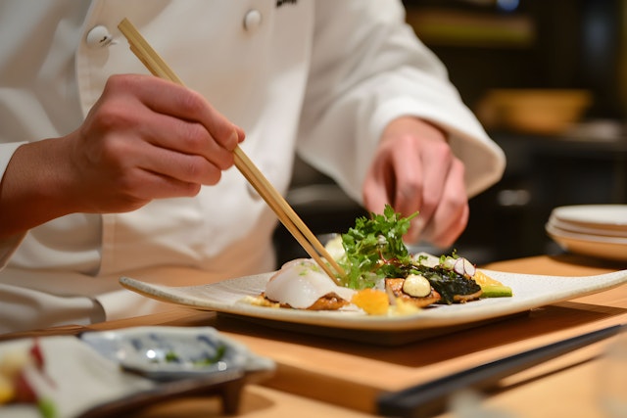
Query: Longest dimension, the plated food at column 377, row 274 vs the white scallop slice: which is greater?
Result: The plated food
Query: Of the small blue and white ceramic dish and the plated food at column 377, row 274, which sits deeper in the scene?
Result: The plated food
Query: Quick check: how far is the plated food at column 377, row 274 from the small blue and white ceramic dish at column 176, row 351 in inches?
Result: Roughly 9.0 inches
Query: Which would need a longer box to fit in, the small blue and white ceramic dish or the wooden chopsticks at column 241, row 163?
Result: The wooden chopsticks
